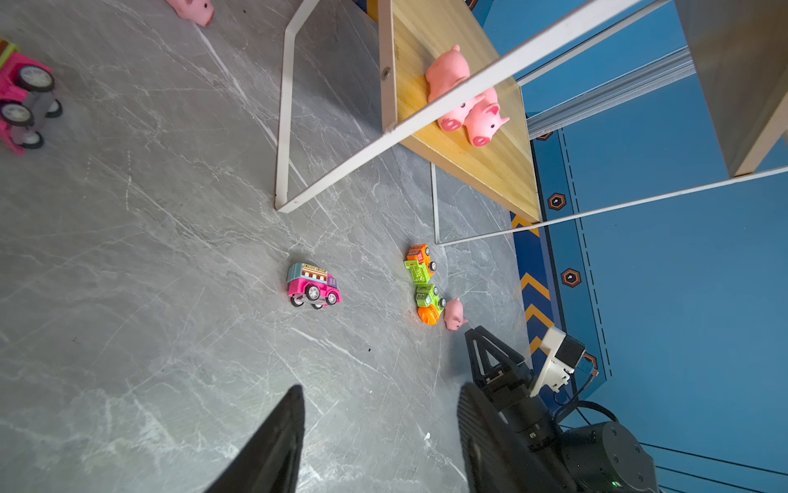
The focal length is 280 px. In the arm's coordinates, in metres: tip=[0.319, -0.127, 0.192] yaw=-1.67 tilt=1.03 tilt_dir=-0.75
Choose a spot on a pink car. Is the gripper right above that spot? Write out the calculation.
Pink car: pixel (313, 288)
Spot straight below the gripper: (214, 361)
Gap right in the picture: about 0.063 m
Gap up in the picture: about 0.055 m
Picture right, in the arm's axes = (cos(yaw), sin(yaw)) = (cos(-1.67), sin(-1.67)) = (-0.099, -0.995)
Picture up, in the arm's axes = (-sin(yaw), cos(yaw)) = (0.995, -0.099)
Move = gap right * picture right + gap up * picture up = 0.063 * (-0.099, -0.995) + 0.055 * (0.995, -0.099) = (0.048, -0.068) m
Target = tip + move = (0.319, -0.127) + (0.048, -0.068) = (0.367, -0.195) m
Length of the move = sqrt(0.048^2 + (-0.068)^2) = 0.083 m
Lined up (within 0.02 m)? 0.083 >= 0.02, so no
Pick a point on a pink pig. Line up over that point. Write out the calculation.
Pink pig: pixel (482, 122)
Spot straight below the gripper: (214, 361)
Gap right in the picture: about 0.113 m
Gap up in the picture: about 0.169 m
Picture right, in the arm's axes = (cos(yaw), sin(yaw)) = (cos(-1.67), sin(-1.67)) = (-0.099, -0.995)
Picture up, in the arm's axes = (-sin(yaw), cos(yaw)) = (0.995, -0.099)
Move = gap right * picture right + gap up * picture up = 0.113 * (-0.099, -0.995) + 0.169 * (0.995, -0.099) = (0.157, -0.129) m
Target = tip + move = (0.319, -0.127) + (0.157, -0.129) = (0.476, -0.256) m
Length of the move = sqrt(0.157^2 + (-0.129)^2) = 0.203 m
Already lined up (within 0.02 m)? 0.203 >= 0.02, so no
